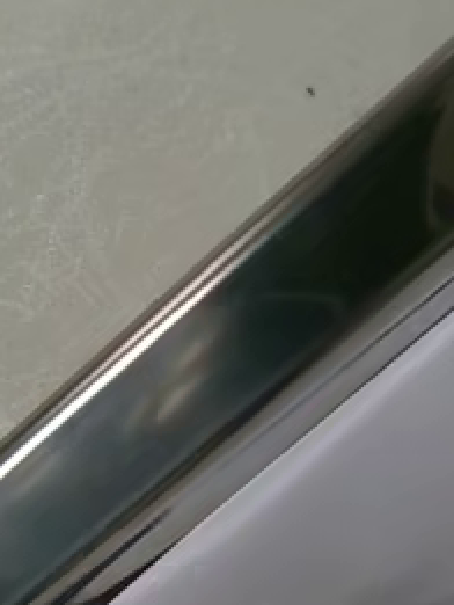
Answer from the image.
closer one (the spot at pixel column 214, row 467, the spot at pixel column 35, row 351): the spot at pixel column 214, row 467
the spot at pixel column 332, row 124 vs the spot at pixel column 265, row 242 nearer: the spot at pixel column 265, row 242
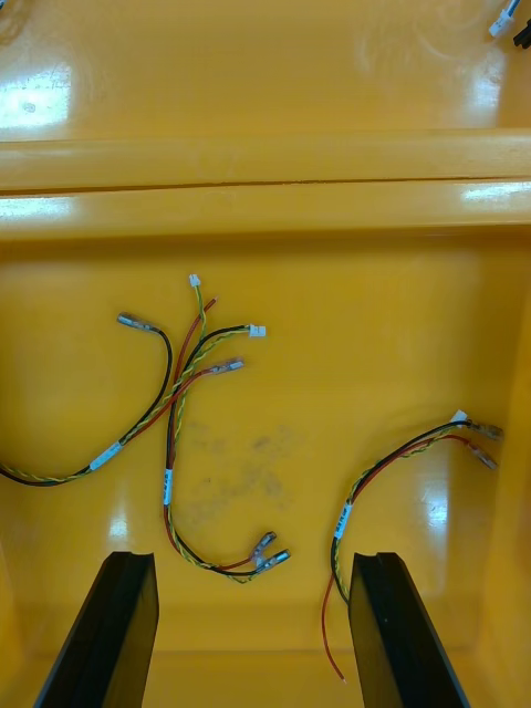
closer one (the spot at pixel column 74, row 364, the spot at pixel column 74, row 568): the spot at pixel column 74, row 364
